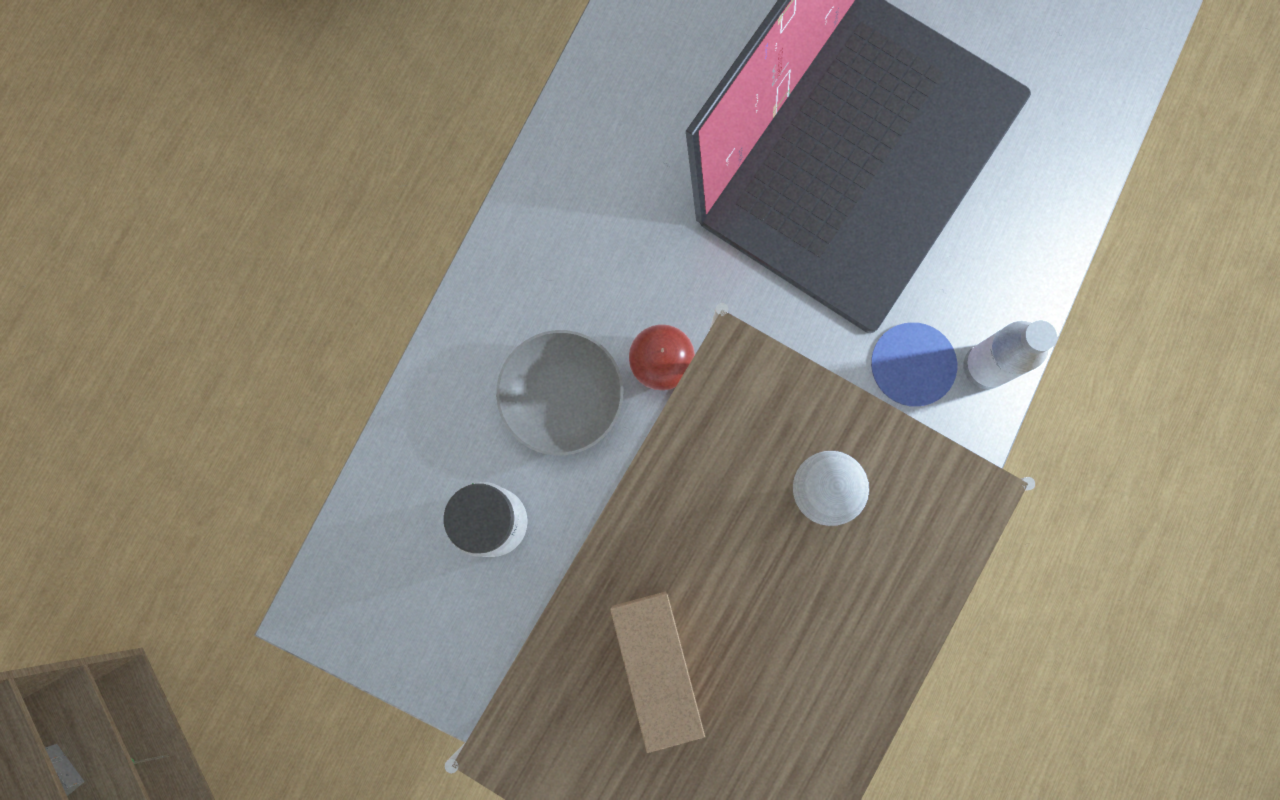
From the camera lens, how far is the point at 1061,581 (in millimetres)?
1887

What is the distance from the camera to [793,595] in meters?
0.787

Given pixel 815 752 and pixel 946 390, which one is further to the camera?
pixel 946 390

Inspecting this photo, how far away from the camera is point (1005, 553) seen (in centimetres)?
189.5

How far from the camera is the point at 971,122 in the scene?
3.765ft

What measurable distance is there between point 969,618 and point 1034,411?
0.413 metres

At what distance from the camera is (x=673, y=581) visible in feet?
2.588

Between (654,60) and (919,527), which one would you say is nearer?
(919,527)

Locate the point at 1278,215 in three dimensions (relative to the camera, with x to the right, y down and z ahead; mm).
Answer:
(1256, -363, 1996)

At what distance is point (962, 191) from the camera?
113.5 centimetres

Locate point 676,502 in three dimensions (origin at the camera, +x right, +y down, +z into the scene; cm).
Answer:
(2.9, 8.1, 79.8)

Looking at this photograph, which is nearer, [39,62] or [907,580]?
[907,580]

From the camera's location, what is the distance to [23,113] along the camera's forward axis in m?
2.038

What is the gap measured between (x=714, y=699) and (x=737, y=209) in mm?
570

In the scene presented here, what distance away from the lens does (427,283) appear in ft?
6.496

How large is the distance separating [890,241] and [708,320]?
22.0 cm

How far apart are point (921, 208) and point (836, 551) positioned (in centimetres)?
50.2
